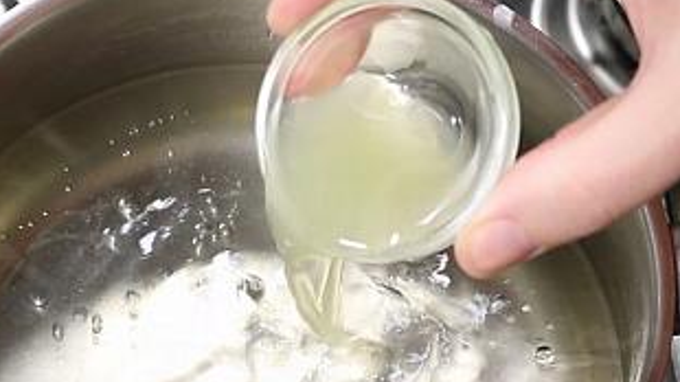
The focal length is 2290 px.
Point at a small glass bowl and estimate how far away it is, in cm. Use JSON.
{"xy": [424, 75], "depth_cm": 56.6}
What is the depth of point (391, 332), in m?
0.59
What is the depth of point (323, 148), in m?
0.56
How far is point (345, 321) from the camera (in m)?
0.58
